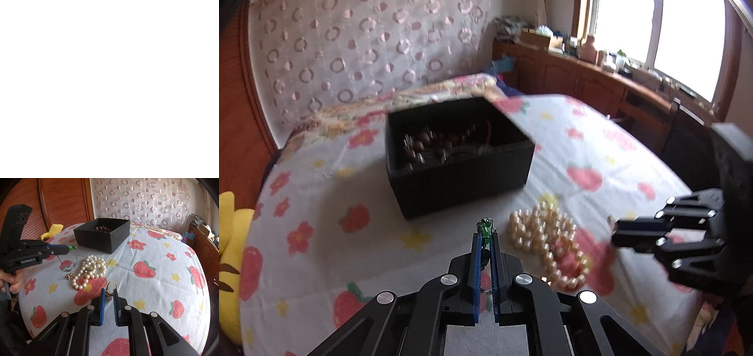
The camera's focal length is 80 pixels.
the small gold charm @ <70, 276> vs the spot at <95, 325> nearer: spot at <95, 325>
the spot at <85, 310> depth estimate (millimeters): 73
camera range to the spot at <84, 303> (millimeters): 125
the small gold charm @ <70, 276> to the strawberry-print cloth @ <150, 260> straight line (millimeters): 184
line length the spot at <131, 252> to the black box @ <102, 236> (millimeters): 81
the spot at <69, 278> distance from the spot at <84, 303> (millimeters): 65
